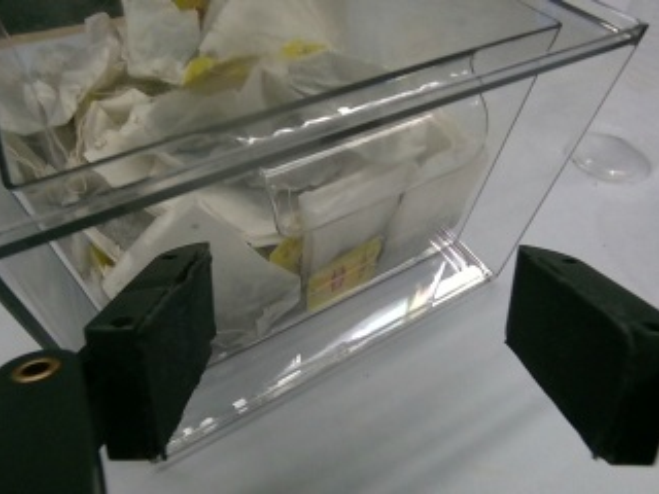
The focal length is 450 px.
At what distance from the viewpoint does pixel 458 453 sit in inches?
6.13

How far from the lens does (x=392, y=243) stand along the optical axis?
0.175 m

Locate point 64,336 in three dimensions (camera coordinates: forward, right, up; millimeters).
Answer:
(73, -44, -15)

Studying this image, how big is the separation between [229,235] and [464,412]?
10.8cm

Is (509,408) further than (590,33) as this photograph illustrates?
Yes

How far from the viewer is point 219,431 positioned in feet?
0.507

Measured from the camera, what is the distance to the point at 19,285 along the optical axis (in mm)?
68

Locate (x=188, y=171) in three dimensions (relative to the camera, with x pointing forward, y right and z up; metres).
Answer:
(0.072, -0.023, 0.012)

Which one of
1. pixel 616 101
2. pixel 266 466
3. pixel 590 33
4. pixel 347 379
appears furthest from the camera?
pixel 616 101

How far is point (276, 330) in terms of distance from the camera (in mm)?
178

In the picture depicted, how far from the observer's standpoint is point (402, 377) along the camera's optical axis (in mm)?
172

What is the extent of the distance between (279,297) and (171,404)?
0.272 ft

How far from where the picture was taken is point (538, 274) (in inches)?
3.46

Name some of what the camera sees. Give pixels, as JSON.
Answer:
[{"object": "box wall", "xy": [499, 155]}]

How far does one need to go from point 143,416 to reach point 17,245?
0.101 feet

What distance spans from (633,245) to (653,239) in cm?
1.4

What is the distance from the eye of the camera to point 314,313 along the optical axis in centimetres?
18.0

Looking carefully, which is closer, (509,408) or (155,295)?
(155,295)
